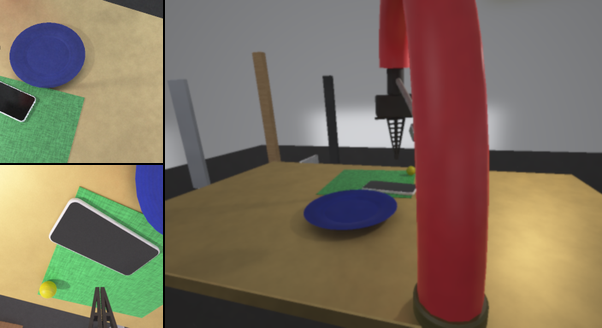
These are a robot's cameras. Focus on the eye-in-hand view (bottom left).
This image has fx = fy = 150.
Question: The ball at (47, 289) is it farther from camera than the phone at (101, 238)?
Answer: yep

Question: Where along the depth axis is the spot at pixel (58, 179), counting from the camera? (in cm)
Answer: 17 cm

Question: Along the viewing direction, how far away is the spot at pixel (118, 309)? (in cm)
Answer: 36 cm

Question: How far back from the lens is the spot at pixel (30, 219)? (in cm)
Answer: 21 cm

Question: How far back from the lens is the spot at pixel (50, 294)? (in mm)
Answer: 272 mm

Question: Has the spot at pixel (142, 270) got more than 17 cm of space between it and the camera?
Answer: yep

